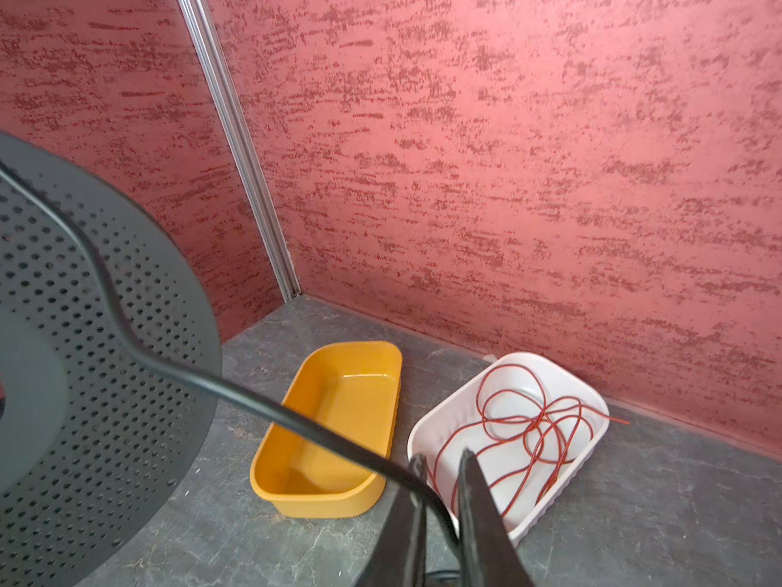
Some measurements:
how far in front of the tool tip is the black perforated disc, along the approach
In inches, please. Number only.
1.6
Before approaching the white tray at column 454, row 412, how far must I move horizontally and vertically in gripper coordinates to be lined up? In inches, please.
right 1.1 / down 10.6
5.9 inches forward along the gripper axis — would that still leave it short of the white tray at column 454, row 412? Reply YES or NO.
YES
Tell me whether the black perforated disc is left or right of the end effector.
left
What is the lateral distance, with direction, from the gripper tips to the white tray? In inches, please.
right 1.1
